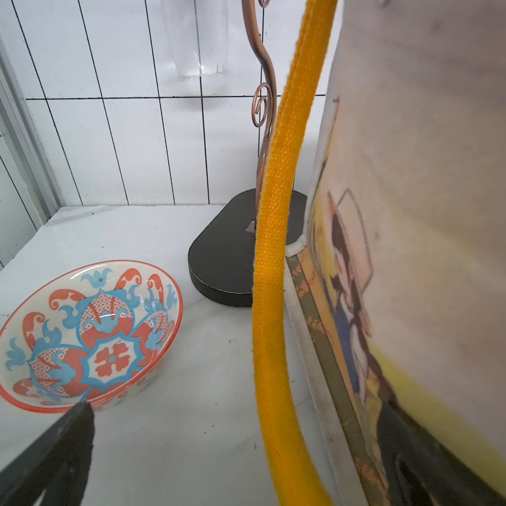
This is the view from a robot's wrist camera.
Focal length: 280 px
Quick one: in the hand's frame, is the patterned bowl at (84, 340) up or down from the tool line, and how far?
Down: 6.8 cm
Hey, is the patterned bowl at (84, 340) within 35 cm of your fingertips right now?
Yes
